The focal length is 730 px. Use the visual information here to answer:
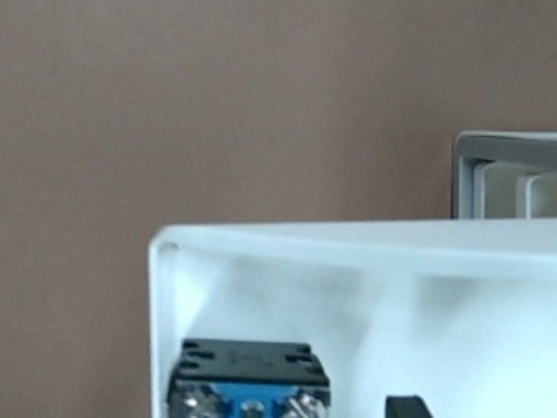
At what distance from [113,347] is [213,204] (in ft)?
0.311

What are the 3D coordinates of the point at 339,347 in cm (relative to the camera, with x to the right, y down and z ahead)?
(1.5, 3.5, 19.3)

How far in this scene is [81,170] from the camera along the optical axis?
378mm

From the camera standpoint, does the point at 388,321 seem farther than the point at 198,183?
No

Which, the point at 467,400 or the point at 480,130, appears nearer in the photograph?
the point at 467,400

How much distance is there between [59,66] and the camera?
367 millimetres

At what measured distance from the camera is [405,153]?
0.393 metres

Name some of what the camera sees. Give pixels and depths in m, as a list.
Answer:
- drawer (461, 257): 0.154 m

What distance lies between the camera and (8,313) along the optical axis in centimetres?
38.6

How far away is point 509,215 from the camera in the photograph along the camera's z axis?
1.178 ft

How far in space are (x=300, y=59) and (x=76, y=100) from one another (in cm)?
11.9

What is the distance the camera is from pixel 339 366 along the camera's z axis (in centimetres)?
19.4

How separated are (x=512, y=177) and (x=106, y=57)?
210mm

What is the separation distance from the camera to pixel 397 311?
19.2cm

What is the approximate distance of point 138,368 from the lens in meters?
0.399

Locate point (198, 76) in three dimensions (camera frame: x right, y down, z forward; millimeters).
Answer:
(-42, -70, 375)

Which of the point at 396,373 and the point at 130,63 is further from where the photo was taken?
the point at 130,63

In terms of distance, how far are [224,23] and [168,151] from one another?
0.073m
